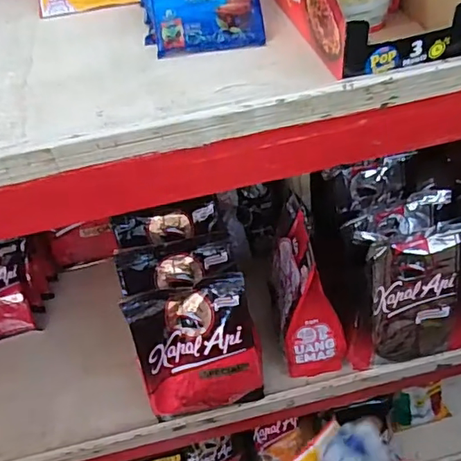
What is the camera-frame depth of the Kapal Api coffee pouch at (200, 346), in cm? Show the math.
Opposite edges: (179, 288), (209, 409)
Real size across the view ~ 13.9 cm
Size in pixels = sqrt((209 - 179)**2 + (409 - 288)**2) = 125 px
Focal length ~ 510 px
Distance = focal length * real size / size in pixels = 510 * 13.9 / 125 = 56.7 cm
